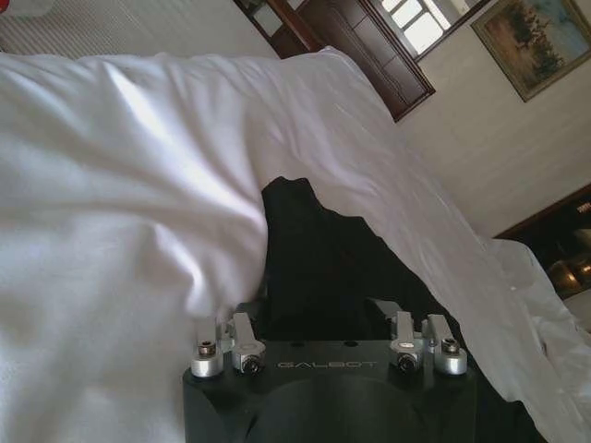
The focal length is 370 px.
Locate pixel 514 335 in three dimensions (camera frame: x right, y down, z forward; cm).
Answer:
(43.1, 21.5, 72.0)

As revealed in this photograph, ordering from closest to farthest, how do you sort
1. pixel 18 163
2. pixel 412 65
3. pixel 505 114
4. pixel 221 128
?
1. pixel 18 163
2. pixel 221 128
3. pixel 412 65
4. pixel 505 114

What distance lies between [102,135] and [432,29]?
338.0 centimetres

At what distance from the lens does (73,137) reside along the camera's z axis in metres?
0.177

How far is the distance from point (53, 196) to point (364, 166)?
1.425 feet

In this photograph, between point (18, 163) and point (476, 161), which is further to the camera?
point (476, 161)

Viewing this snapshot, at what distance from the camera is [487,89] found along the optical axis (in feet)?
10.062

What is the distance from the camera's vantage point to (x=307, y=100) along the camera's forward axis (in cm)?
53.4

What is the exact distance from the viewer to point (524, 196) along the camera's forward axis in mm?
3351

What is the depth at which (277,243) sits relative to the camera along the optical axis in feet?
0.782

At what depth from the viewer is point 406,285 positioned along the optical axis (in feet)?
1.306

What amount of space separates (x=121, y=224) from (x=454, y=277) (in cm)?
57.6

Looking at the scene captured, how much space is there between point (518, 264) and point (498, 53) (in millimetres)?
2298

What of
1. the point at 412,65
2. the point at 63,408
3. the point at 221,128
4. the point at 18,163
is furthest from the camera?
the point at 412,65

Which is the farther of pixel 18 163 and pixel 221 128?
pixel 221 128

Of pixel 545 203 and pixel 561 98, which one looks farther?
pixel 545 203

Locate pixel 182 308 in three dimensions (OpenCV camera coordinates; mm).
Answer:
(-52, 37, 164)

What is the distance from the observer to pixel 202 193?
0.739 feet

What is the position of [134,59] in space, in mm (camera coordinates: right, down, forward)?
(-129, -132, 284)

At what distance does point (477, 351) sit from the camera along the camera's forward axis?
1.685 feet

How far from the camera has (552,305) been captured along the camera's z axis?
1178 mm

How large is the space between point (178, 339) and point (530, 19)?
3.636 m

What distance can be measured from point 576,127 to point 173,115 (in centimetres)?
377.7
